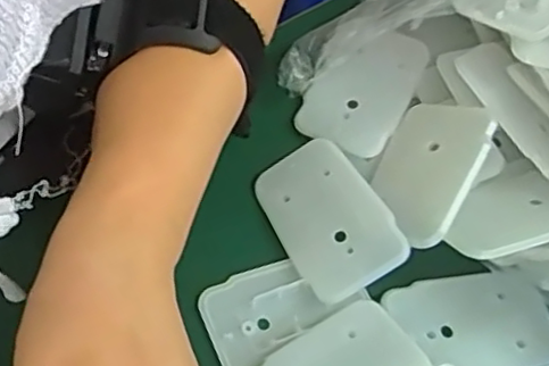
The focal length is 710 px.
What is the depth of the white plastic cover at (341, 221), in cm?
30.8
